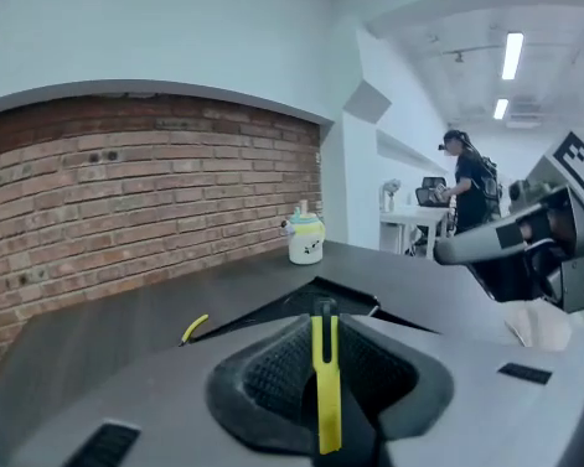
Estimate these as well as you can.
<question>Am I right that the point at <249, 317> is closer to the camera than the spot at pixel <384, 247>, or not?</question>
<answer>yes</answer>
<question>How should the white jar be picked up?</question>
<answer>Grip it gently around its body and keep it upright.</answer>
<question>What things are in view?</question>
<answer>A dark table, a white decorated container, a black tray-like object, yellow items, a brick wall, a robot arm, and a person by a white table.</answer>
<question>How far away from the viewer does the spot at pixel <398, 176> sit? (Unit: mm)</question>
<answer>1886 mm</answer>
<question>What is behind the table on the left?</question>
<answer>It is a reddish-brown brick wall.</answer>
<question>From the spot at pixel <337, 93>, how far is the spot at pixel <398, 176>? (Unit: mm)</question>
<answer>1391 mm</answer>
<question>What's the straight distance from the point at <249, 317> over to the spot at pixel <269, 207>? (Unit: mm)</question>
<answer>736 mm</answer>
